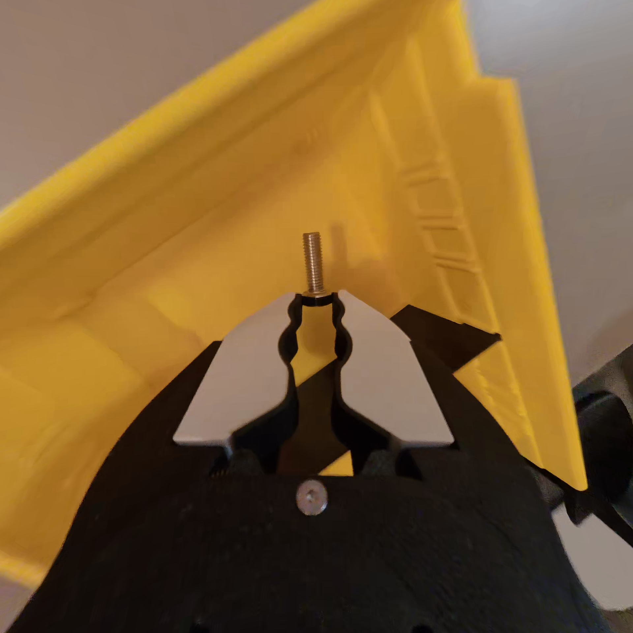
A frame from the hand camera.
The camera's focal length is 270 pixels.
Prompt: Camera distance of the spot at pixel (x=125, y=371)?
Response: 16.8 cm.

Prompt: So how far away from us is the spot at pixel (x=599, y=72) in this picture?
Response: 18.9 cm.

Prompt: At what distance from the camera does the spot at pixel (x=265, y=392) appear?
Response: 7.6 cm.

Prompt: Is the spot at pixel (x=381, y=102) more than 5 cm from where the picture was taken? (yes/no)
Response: Yes.

